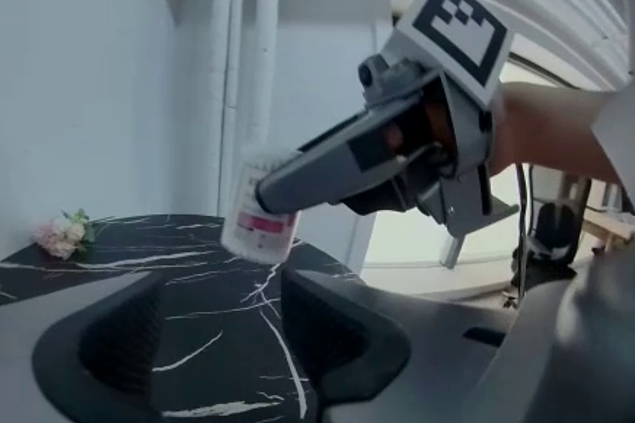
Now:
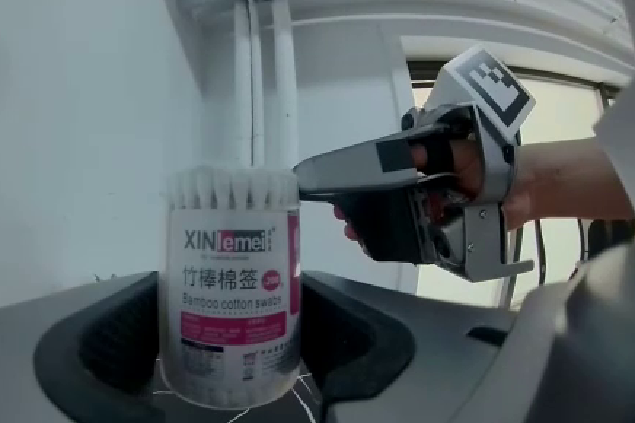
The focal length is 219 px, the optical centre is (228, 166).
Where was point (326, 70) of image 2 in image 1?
[310, 11]
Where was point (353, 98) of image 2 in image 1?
[333, 42]
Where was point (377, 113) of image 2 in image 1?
[355, 61]
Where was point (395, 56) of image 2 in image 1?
[381, 7]
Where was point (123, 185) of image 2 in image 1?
[88, 115]
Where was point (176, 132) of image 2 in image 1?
[146, 61]
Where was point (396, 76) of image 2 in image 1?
[379, 27]
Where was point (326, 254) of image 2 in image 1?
hidden
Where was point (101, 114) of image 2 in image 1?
[64, 36]
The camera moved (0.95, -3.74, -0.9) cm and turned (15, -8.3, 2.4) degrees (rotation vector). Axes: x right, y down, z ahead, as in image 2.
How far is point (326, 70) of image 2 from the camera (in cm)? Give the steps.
In image 1: (310, 11)
Lens distortion: too large to triangulate
Depth by eye ≈ 110.5 cm
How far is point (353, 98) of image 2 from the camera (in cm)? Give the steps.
In image 1: (333, 42)
Lens distortion: too large to triangulate
Depth by eye ≈ 105.6 cm
